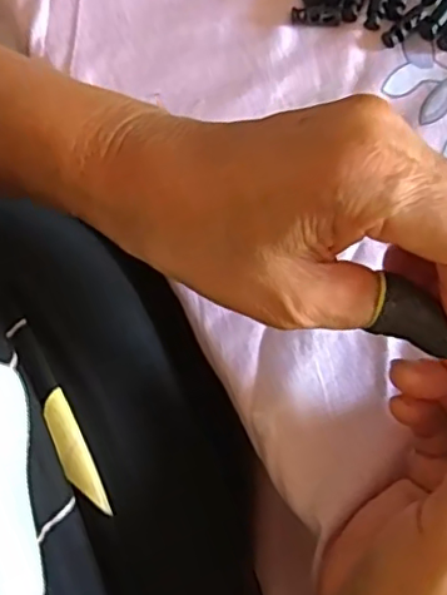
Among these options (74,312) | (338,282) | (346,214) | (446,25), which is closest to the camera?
(346,214)

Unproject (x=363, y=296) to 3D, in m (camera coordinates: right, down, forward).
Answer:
(0.045, -0.001, 0.226)

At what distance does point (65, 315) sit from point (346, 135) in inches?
5.57

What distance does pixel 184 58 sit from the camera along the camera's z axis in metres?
0.348

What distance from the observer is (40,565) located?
234 mm

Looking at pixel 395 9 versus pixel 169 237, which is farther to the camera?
pixel 395 9

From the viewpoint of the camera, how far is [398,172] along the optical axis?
0.637 feet

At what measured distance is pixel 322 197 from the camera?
0.195 metres

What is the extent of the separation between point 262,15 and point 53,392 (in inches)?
8.46

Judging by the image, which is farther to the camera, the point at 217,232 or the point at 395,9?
the point at 395,9

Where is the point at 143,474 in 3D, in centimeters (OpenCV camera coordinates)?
(-3.2, 7.0, 28.3)

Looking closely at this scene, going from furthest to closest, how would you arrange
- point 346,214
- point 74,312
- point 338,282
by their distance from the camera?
point 74,312 → point 338,282 → point 346,214

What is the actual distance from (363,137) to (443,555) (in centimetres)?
13.0

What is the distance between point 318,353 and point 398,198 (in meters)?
0.126

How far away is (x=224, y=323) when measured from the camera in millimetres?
315

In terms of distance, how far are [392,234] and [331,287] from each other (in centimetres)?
2.9

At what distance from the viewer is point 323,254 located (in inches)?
8.67

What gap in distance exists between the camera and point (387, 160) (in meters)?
0.194

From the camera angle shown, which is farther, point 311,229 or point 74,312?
point 74,312

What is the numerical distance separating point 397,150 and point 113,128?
94mm

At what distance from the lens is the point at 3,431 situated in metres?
0.243

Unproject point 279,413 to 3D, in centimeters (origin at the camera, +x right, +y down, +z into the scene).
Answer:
(2.4, 5.0, 30.2)

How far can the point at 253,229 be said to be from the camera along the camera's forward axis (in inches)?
8.17
